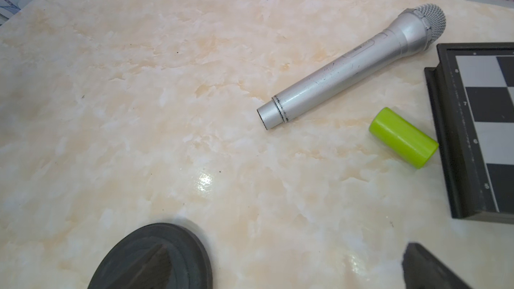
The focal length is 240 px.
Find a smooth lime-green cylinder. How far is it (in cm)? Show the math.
Location: (402, 138)
Edge pixels: (394, 150), (412, 125)
Apparent size = sqrt((412 - 394)^2 + (150 - 125)^2) = 31 px
Physical size ≈ 2.9 cm
Distance = focal length * physical size / apparent size = 240 * 2.9 / 31 = 22.5 cm
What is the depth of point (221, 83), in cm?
32.4
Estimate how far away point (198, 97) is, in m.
0.317
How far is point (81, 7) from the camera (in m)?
0.441
